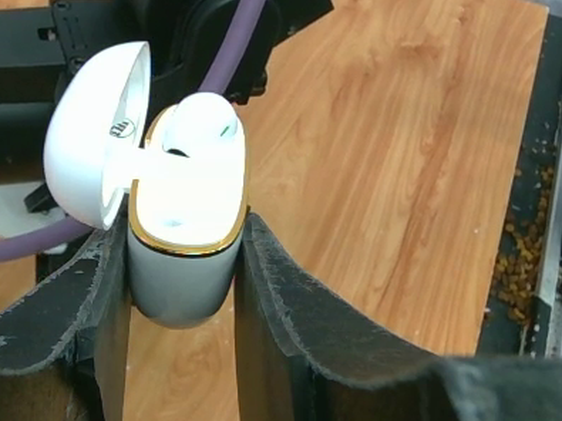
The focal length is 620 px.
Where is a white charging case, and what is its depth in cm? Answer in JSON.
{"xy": [107, 158], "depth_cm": 11.2}
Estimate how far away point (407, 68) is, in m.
0.617
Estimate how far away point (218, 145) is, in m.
0.131
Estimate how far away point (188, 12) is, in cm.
20.5
